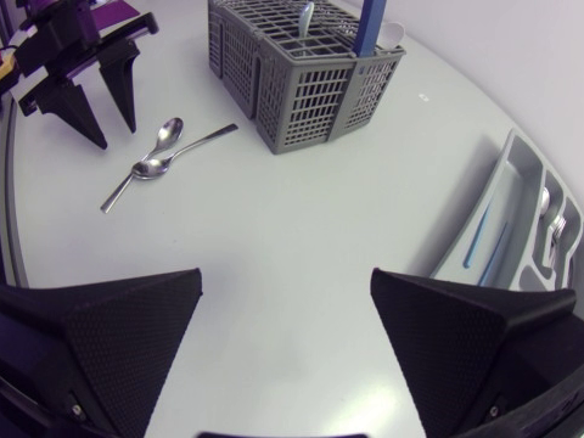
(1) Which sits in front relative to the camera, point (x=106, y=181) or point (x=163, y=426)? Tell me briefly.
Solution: Between point (x=106, y=181) and point (x=163, y=426), the one closer to the camera is point (x=163, y=426).
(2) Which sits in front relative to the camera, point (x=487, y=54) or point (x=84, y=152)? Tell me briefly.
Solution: Between point (x=487, y=54) and point (x=84, y=152), the one closer to the camera is point (x=84, y=152).
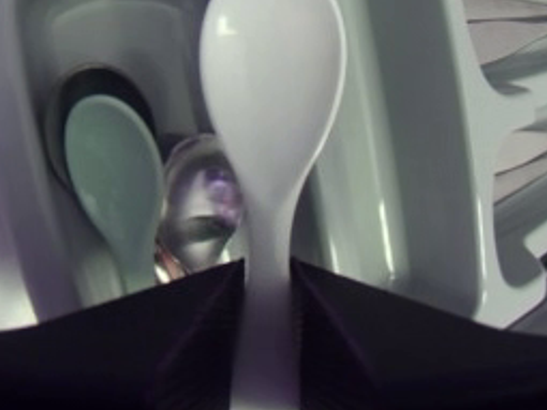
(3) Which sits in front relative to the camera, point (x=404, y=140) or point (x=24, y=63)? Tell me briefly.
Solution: Between point (x=404, y=140) and point (x=24, y=63), the one closer to the camera is point (x=24, y=63).
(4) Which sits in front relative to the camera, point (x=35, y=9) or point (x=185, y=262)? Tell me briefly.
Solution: Between point (x=35, y=9) and point (x=185, y=262), the one closer to the camera is point (x=35, y=9).
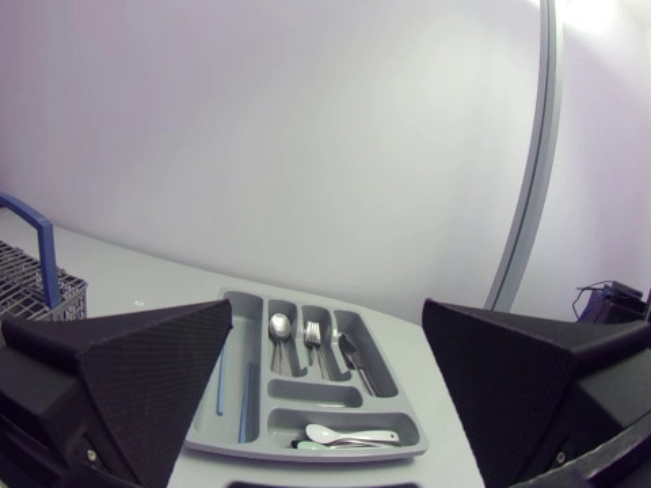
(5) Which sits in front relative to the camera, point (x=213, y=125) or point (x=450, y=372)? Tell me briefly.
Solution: Between point (x=213, y=125) and point (x=450, y=372), the one closer to the camera is point (x=450, y=372).
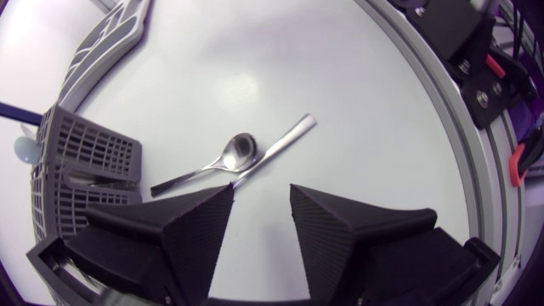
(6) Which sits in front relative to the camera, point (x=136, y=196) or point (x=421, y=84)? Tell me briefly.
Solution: Between point (x=136, y=196) and point (x=421, y=84), the one closer to the camera is point (x=421, y=84).
